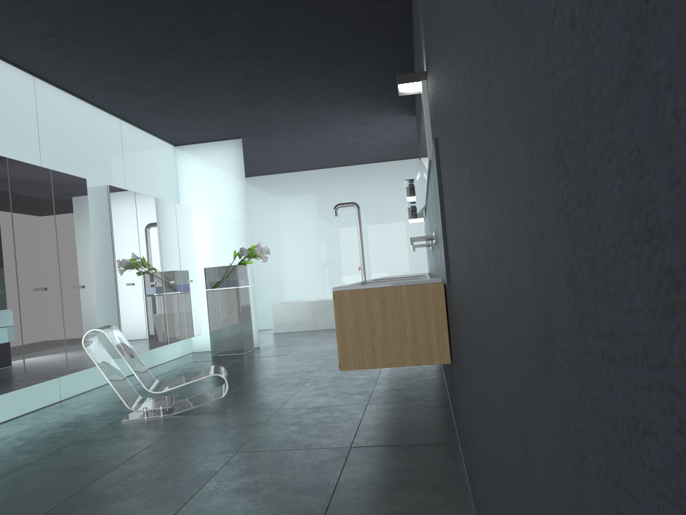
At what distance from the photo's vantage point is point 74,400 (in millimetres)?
6818

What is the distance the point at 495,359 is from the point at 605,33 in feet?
3.35

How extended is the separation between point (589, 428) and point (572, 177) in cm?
25

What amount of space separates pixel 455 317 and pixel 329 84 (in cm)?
596

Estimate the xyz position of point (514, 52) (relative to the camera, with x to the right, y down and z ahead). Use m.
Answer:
(0.24, -0.30, 0.81)

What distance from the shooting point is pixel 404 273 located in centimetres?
1412

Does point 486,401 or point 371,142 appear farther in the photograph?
point 371,142

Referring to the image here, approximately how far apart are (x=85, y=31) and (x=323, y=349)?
5.64m

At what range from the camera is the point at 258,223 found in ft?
47.8

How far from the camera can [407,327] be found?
3887mm

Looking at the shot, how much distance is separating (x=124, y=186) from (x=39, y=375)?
12.2 feet

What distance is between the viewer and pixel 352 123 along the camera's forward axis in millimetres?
10334

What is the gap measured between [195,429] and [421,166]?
365cm

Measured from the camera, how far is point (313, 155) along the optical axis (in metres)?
12.8

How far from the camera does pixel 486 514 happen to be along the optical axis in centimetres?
211

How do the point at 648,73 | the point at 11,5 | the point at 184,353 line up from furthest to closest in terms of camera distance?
the point at 184,353, the point at 11,5, the point at 648,73

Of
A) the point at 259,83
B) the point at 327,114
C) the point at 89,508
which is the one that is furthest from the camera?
the point at 327,114

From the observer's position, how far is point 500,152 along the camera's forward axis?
3.37 ft

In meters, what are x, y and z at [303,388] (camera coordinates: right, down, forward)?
(-0.42, 1.25, 6.31)

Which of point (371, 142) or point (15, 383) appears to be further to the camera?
point (371, 142)

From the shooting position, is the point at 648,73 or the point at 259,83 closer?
the point at 648,73

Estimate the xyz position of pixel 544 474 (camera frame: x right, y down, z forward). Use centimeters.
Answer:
(30, 30, 88)

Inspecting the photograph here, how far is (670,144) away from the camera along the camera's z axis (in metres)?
0.35
